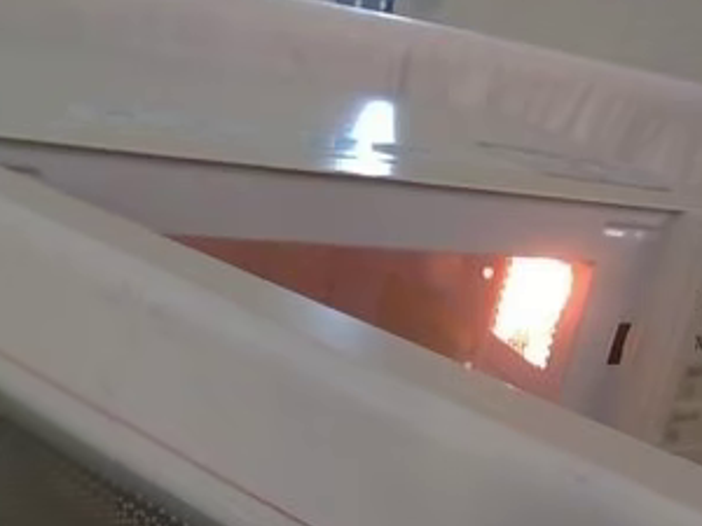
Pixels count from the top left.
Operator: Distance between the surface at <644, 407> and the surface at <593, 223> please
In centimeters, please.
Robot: 10.4 cm
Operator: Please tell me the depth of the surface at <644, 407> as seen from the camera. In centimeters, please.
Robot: 45.0 cm
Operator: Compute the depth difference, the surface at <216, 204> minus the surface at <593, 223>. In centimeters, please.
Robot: -9.3 cm
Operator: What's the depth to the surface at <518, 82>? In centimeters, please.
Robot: 77.8 cm
